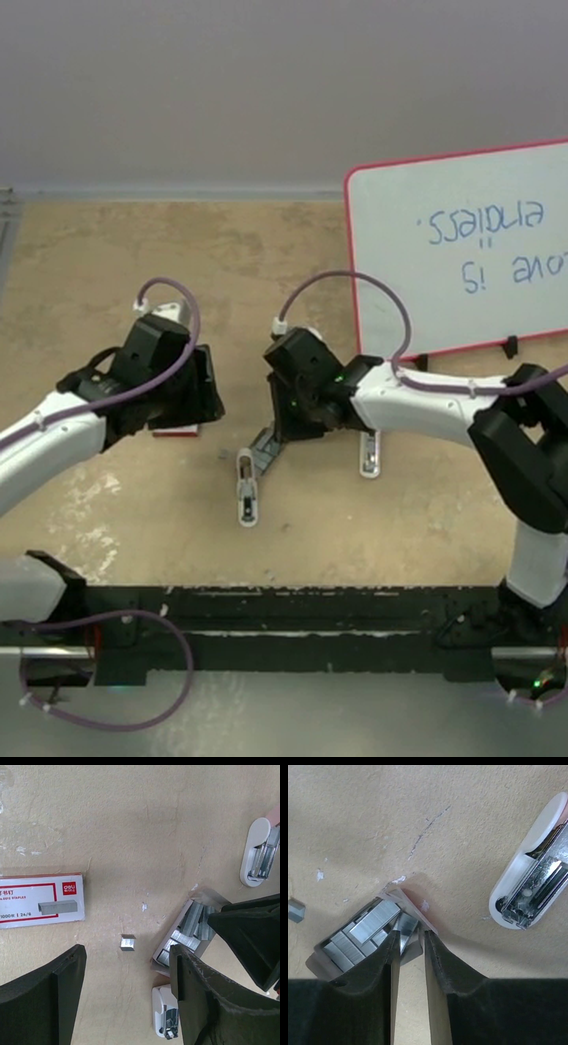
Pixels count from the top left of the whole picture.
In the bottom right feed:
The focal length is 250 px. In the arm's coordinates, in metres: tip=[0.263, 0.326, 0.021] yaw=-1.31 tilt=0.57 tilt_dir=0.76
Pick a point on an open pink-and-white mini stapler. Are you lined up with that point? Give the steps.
Open pink-and-white mini stapler: at (542, 864)
Spot straight below the gripper: (413, 932)
Offset right in the picture: about 0.061 m
Offset up in the picture: about 0.048 m
Picture right, in the arm's axes = (cos(yaw), sin(yaw)) = (cos(-1.31), sin(-1.31)) = (0.258, -0.966)
Picture up, in the arm's axes = (-sin(yaw), cos(yaw)) = (0.966, 0.258)
Move = offset right * picture right + offset up * picture up = 0.061 * (0.258, -0.966) + 0.048 * (0.966, 0.258) = (0.062, -0.047) m
New position = tip + move = (0.263, 0.326) + (0.062, -0.047) = (0.325, 0.279) m
Distance to move = sqrt(0.062^2 + (-0.047)^2) = 0.078 m
Lined up (within 0.02 m)? 0.078 >= 0.02, so no
